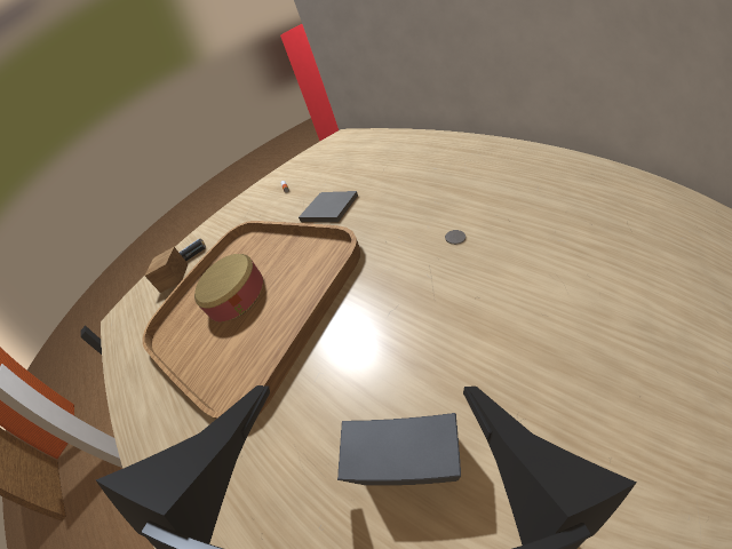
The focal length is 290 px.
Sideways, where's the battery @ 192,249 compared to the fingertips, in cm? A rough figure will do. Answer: left 30
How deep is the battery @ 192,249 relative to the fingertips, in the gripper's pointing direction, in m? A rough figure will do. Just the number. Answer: 0.31
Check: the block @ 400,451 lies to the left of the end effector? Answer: no
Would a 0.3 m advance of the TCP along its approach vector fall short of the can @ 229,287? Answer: no
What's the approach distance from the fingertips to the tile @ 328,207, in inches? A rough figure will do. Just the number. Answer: 11
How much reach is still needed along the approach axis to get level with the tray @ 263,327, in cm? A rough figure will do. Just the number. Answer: 14
